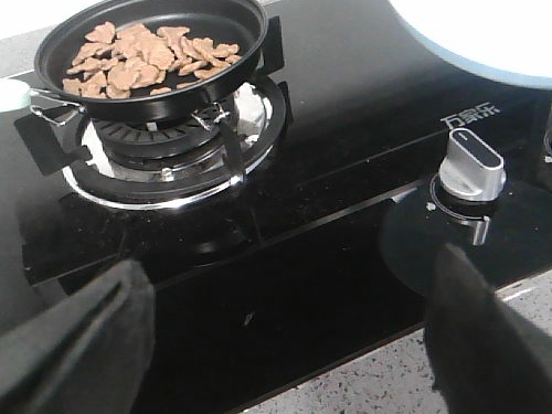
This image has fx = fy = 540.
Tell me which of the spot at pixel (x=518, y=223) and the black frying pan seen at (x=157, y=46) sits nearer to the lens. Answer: The spot at pixel (x=518, y=223) is the nearer one.
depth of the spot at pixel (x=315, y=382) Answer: Its depth is about 28.9 centimetres.
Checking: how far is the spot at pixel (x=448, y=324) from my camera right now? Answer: That's 10.2 centimetres.
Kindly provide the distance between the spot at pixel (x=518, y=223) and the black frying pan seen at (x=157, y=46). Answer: My estimate is 27.5 centimetres.
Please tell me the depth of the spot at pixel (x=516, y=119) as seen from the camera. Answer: About 40.0 centimetres.
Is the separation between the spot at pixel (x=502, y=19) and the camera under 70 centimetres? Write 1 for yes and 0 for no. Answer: 1
